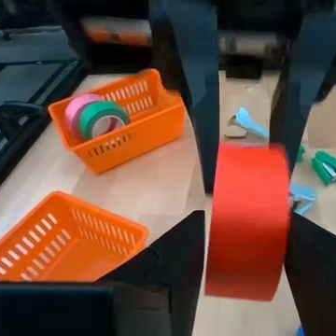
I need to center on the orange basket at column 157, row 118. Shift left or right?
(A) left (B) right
A

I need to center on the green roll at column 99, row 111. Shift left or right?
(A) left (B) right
A

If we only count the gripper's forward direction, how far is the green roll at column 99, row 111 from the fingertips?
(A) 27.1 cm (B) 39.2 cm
A

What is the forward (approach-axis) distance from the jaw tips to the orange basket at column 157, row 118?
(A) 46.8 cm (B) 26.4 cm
B

